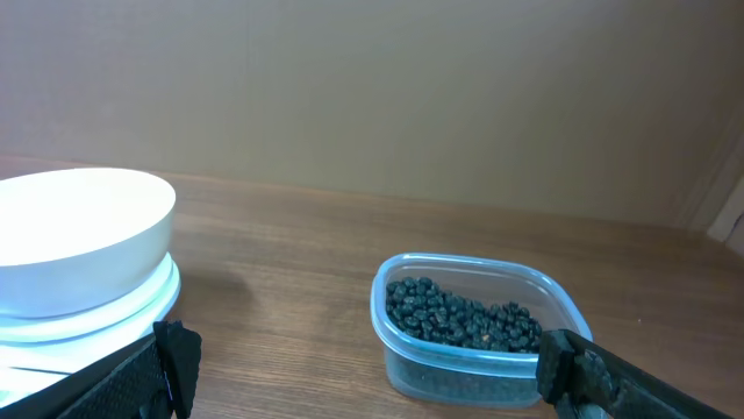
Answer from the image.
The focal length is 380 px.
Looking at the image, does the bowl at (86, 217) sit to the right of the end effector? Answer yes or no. No
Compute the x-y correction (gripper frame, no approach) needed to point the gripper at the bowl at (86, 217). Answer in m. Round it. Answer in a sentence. Move 0.28 meters left and 0.09 meters down.
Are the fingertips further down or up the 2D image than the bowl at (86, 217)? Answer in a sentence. In the 2D image, the fingertips appear further down.
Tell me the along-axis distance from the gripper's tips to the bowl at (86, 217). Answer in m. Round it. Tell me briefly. Close to 0.26 meters.
